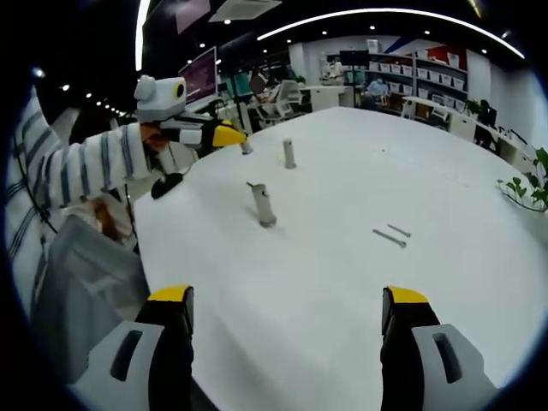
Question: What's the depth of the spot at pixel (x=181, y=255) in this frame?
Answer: Close to 24.8 cm.

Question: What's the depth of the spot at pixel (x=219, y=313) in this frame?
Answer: Close to 17.3 cm.

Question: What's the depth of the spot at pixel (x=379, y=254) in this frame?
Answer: Close to 20.1 cm.

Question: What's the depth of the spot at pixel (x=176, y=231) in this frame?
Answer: Close to 29.4 cm.

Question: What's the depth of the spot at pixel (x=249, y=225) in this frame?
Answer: Close to 28.0 cm.

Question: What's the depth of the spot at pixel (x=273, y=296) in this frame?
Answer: Close to 18.5 cm.

